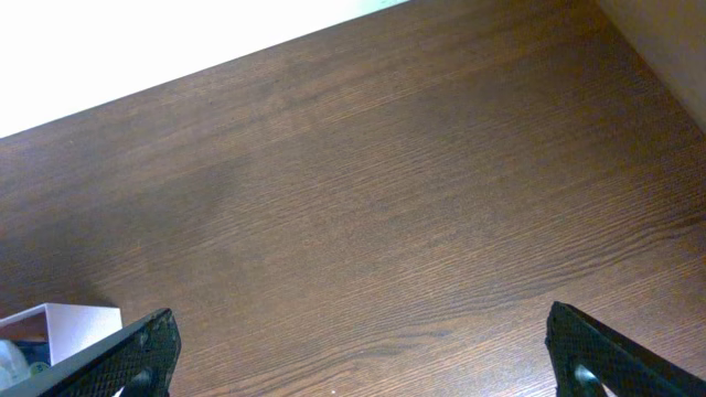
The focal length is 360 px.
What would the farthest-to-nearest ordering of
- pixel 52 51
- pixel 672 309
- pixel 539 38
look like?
pixel 539 38 → pixel 52 51 → pixel 672 309

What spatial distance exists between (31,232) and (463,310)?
50.4cm

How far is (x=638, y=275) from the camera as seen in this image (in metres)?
0.367

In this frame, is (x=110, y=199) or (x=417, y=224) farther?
(x=110, y=199)

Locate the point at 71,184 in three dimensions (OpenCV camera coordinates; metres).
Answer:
(-0.345, -0.016, 0.439)

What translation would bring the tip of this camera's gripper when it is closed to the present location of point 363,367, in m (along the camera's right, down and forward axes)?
(0.014, 0.134, 0.258)

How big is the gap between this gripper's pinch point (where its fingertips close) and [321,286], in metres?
0.294

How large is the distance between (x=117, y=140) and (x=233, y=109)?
0.504 ft

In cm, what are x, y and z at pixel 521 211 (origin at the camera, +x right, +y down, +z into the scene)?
(19.0, 1.5, 39.7)

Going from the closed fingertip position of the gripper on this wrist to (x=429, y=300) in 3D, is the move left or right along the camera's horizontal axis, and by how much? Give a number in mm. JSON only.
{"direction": "right", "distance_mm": 83}

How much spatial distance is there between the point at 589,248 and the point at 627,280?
0.046 metres

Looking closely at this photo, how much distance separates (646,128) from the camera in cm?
42.2

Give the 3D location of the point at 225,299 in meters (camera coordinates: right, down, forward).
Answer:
(-0.133, 0.109, 0.382)

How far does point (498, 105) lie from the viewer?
0.444 meters

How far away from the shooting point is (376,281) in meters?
0.380

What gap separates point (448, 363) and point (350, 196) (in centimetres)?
20.0

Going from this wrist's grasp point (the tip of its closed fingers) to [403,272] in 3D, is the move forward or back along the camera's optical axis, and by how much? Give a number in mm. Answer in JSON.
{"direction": "forward", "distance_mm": 287}

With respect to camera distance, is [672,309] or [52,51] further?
[52,51]

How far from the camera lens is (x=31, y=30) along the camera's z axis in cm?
36.5

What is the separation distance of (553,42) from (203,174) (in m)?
0.484

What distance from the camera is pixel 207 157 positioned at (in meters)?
0.442

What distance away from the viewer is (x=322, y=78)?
1.548ft

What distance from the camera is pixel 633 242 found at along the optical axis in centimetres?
37.8

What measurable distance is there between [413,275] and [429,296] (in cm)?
2.7

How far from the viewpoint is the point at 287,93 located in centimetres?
46.7

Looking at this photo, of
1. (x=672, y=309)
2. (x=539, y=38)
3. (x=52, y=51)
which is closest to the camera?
(x=672, y=309)

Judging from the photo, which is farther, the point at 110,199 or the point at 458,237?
the point at 110,199
